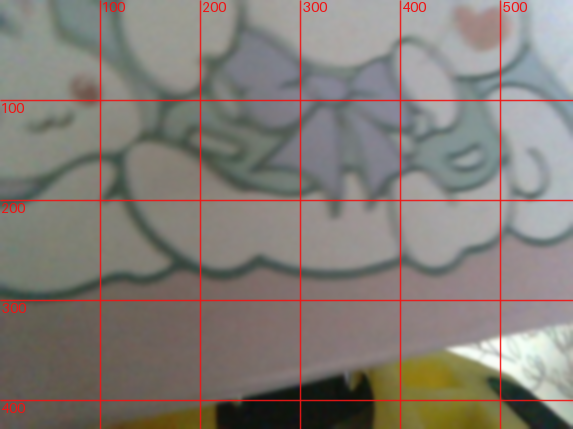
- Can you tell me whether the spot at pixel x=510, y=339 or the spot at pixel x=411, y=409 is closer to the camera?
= spot at pixel x=411, y=409
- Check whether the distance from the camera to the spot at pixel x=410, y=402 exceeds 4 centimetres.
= yes
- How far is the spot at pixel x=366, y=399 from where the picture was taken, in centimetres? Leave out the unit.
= 5.9
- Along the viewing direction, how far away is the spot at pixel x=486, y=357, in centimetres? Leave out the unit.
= 13.8
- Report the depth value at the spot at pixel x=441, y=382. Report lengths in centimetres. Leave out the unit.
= 6.3
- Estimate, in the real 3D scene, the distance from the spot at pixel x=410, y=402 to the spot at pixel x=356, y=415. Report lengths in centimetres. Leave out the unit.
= 0.9
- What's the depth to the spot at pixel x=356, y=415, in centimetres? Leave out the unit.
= 5.9
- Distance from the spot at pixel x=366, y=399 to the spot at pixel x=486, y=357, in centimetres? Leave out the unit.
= 10.6
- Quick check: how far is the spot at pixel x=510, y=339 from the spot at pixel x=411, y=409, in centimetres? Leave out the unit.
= 11.6
